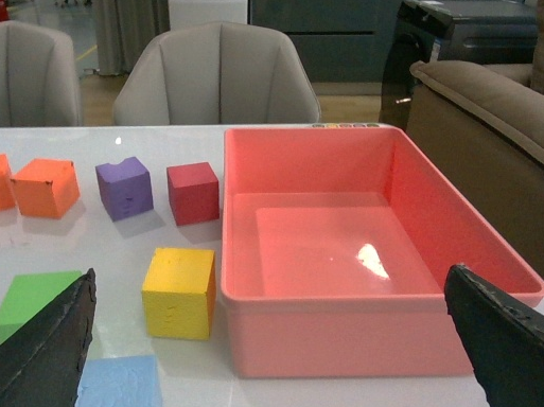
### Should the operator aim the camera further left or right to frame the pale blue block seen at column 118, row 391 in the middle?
left

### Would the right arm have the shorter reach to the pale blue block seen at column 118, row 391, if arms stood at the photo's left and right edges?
no

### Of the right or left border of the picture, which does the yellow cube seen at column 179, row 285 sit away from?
right

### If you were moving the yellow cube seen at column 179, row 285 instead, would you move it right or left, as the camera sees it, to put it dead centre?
right

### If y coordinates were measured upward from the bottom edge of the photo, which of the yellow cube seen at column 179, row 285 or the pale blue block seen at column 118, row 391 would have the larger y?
the yellow cube

